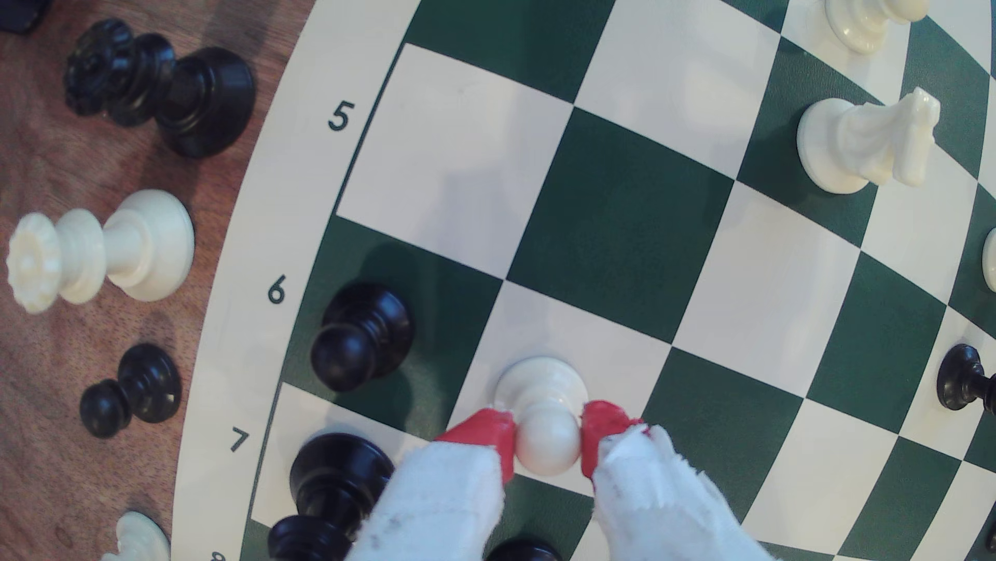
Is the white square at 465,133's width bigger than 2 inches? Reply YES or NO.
NO.
